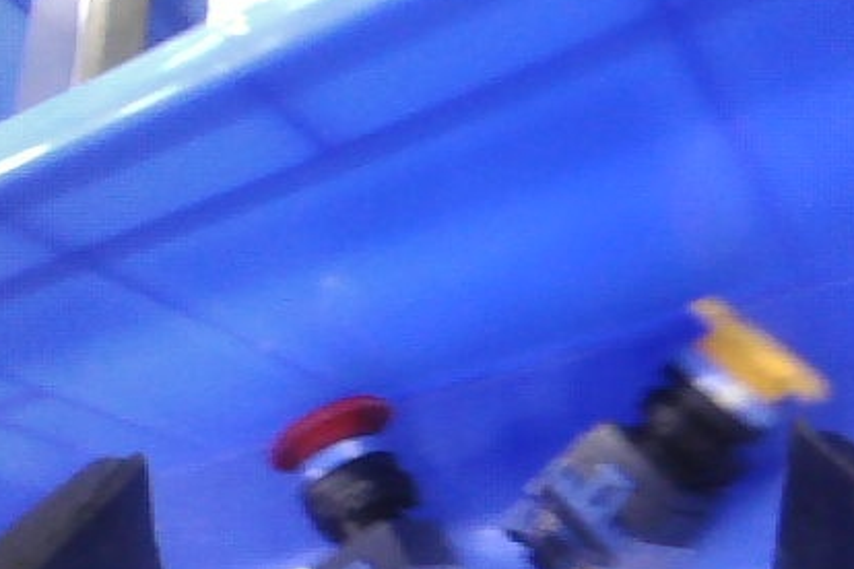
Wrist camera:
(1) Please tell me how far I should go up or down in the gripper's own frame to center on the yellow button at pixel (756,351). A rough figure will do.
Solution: 4 centimeters down
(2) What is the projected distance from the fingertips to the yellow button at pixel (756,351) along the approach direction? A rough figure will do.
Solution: ~12 centimeters
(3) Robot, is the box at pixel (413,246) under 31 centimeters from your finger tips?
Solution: yes
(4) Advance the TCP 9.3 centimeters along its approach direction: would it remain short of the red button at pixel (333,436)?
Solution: yes
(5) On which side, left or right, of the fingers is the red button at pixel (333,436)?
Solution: left
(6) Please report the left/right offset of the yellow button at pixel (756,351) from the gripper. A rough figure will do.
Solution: 7 centimeters to the right
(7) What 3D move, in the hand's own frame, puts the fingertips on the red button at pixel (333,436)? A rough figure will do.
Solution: 4 centimeters to the left, then 8 centimeters down, then 15 centimeters forward
